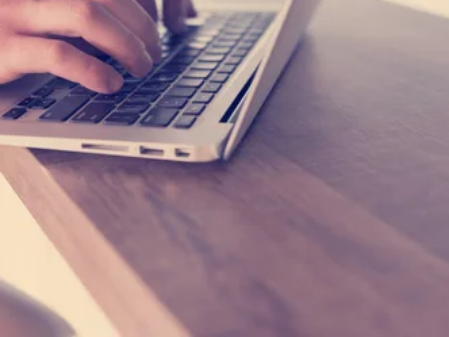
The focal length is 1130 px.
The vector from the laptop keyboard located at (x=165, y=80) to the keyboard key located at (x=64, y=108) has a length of 0.079m.
